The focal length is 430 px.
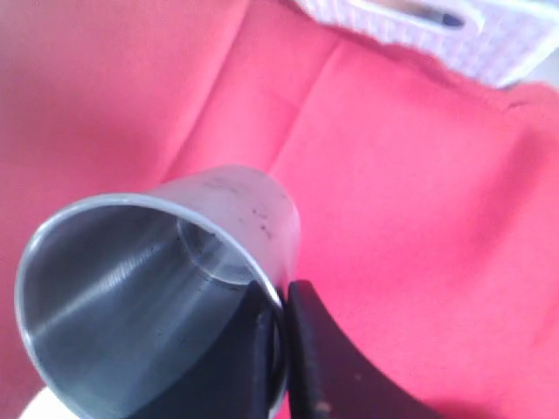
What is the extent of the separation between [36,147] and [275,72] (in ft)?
0.542

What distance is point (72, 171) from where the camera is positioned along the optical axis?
277 mm

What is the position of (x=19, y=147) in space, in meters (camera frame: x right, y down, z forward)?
(-0.171, -0.030, 0.288)

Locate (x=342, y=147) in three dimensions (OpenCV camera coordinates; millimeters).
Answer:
(37, -25, 242)

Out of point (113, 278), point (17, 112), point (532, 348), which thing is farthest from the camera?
point (17, 112)

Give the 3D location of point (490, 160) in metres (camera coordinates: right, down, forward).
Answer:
(0.111, -0.017, 0.226)

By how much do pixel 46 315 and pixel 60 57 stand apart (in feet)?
0.741

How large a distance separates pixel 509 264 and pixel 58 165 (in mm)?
270

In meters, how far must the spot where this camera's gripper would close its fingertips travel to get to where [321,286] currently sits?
0.118

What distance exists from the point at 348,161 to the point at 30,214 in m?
0.204

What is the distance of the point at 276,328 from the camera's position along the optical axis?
0.101m

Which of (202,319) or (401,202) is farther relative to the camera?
(401,202)

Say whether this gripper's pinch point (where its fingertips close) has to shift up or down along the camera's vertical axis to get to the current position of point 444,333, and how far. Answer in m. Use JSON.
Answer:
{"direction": "down", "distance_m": 0.038}

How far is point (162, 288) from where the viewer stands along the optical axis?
160 mm

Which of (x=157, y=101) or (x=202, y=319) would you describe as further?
(x=157, y=101)

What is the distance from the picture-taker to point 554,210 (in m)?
0.216

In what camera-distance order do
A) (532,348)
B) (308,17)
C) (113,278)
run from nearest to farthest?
(113,278) < (532,348) < (308,17)

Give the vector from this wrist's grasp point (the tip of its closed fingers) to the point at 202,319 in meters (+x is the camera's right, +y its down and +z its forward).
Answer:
(-0.030, 0.013, 0.041)

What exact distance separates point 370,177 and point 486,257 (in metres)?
0.070

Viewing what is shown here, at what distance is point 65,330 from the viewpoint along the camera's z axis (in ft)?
0.410

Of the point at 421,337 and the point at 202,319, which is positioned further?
the point at 421,337

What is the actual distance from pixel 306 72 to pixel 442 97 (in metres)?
0.076

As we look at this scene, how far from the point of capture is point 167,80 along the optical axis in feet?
0.888

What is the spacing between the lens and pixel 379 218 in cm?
23.4

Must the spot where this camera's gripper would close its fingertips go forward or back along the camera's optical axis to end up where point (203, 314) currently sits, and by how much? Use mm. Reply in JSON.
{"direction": "forward", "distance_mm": 43}

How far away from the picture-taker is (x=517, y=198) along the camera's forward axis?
0.221m

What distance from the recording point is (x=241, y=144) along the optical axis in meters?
0.255
